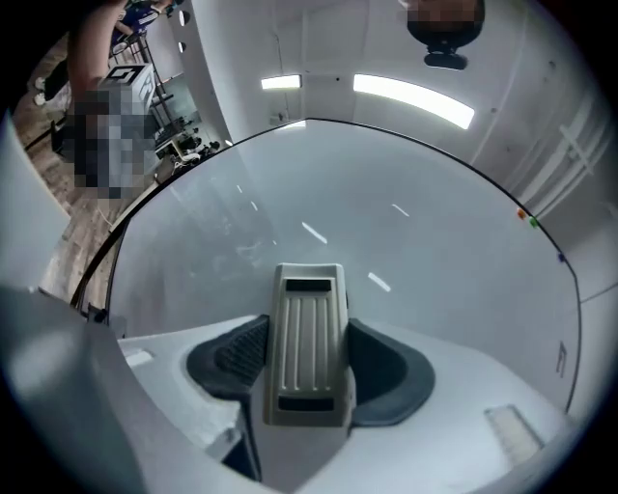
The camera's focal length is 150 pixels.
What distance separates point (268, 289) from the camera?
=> I'd say 13.8cm.
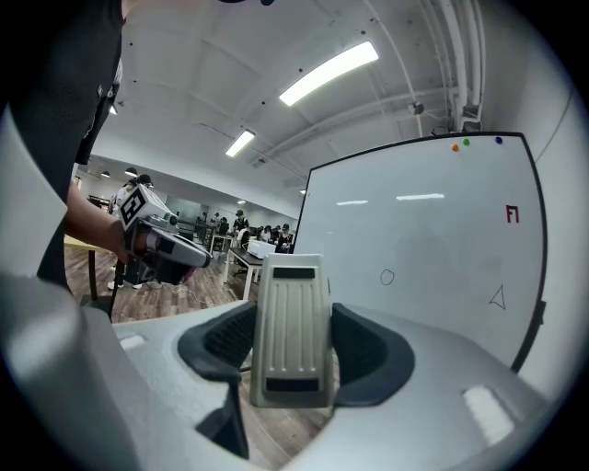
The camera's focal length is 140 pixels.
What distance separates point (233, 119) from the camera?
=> I'd say 250.4cm.
